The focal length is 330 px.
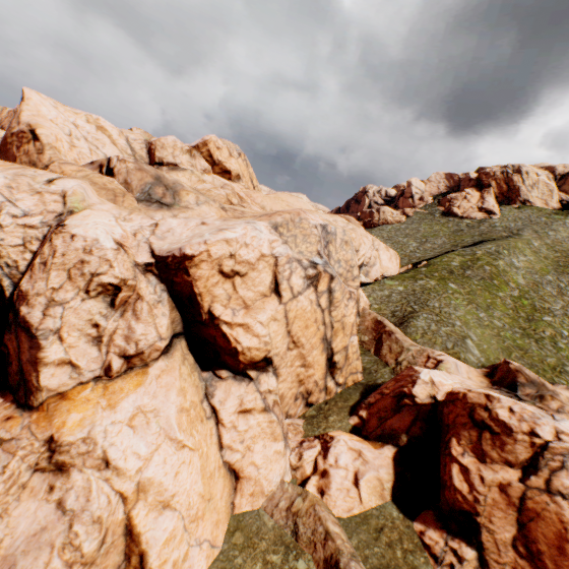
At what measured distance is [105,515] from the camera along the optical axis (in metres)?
13.3

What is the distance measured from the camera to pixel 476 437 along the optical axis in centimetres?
1919

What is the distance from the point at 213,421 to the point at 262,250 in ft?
37.6

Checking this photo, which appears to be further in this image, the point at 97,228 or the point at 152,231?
the point at 152,231

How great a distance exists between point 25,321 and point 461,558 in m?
25.1

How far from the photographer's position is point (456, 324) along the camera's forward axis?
122ft

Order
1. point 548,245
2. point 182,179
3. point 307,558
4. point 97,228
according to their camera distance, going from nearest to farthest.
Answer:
point 307,558, point 97,228, point 182,179, point 548,245

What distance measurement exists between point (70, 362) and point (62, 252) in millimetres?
6293

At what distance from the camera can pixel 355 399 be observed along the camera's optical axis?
2767cm

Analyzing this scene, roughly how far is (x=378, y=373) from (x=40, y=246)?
95.0ft

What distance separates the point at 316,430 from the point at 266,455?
5.71 metres

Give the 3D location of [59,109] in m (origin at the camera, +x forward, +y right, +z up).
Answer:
(33.38, -23.68, 18.48)

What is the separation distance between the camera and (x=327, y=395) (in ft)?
92.0

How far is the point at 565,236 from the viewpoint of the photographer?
66157mm

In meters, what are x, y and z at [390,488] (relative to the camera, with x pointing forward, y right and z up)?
(19.82, 6.33, -12.12)

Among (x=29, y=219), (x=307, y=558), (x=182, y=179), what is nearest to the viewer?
(x=307, y=558)

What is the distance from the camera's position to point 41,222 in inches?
829

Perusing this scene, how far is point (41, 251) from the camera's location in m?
19.0

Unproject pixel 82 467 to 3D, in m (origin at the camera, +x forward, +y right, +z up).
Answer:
(14.27, -8.81, -7.99)

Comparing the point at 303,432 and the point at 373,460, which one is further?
the point at 303,432

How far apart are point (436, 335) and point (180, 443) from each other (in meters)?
28.7

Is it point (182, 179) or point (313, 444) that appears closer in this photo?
point (313, 444)

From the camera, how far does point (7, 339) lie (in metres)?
19.4
